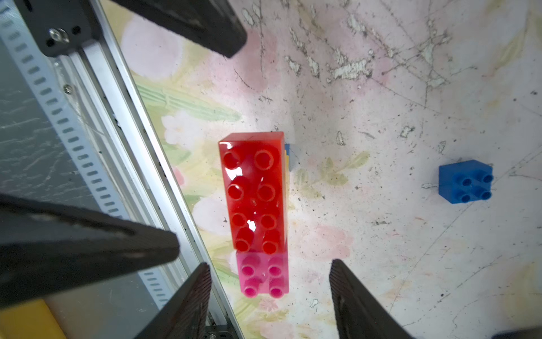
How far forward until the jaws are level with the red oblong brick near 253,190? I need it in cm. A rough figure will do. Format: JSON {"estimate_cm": 2}
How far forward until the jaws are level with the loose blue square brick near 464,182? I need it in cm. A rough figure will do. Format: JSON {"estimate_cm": 9}
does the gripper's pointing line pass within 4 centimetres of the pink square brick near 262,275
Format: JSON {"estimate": true}
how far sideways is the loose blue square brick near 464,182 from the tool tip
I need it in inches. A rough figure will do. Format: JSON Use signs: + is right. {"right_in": 7}
